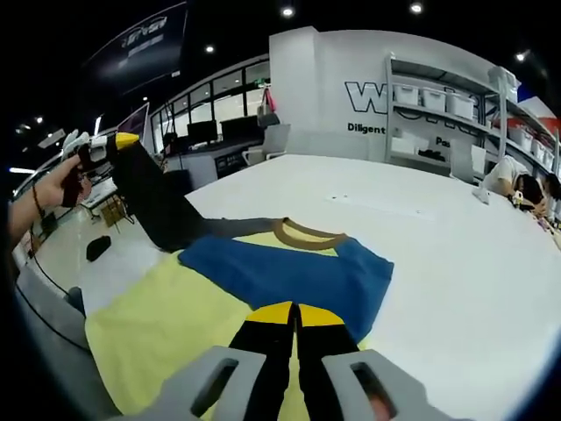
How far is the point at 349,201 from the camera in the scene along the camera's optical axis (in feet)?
1.504

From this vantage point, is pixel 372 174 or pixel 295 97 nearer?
pixel 372 174

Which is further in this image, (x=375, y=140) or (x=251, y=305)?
(x=375, y=140)

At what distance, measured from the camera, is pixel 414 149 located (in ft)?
5.214

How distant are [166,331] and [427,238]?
45.3cm

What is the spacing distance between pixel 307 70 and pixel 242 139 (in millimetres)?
1419

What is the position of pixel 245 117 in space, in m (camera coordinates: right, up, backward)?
(-0.848, 1.919, -3.042)

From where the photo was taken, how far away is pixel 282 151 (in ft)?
6.826

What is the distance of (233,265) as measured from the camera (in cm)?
25.5

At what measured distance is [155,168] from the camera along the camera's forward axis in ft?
0.871

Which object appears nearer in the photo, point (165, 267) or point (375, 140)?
point (165, 267)

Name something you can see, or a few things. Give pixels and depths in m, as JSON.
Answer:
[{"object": "white wall", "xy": [351, 79], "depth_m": 1.913}]

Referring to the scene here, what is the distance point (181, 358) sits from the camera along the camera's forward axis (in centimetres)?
12.7

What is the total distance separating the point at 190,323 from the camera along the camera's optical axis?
170 millimetres

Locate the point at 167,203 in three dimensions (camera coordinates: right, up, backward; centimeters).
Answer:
(-23.5, 2.9, -29.7)

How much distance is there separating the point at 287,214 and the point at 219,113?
166.72 inches

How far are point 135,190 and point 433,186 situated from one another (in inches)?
36.18

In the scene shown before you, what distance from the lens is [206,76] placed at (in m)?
3.031
